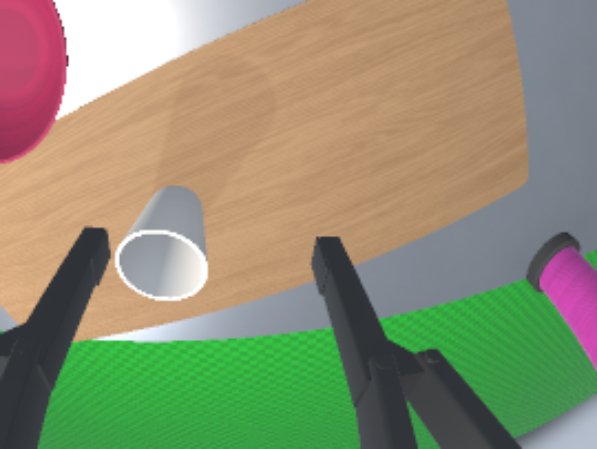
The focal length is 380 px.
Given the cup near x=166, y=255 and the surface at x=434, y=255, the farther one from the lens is the surface at x=434, y=255.
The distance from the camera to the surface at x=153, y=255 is 0.306 metres.
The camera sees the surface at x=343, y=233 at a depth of 0.375 metres.
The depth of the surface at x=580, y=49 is 0.310 metres.
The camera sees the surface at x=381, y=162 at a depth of 0.338 metres.
